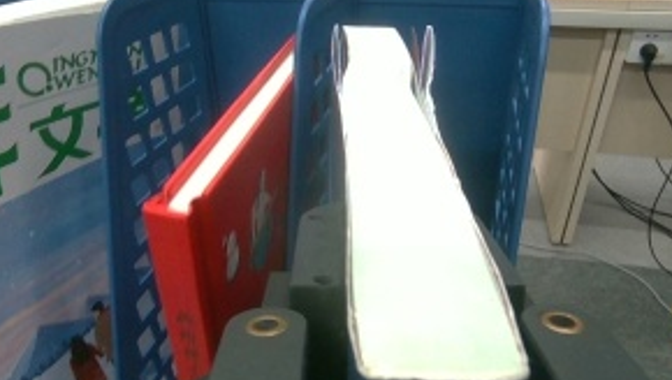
depth to point (494, 59):
24.8 centimetres
estimated 3D distance, point (615, 49) to point (77, 221):
136.1 centimetres
point (615, 49) camera range:
127.0 centimetres
Distance (point (263, 167), point (144, 274)):
12.3 centimetres
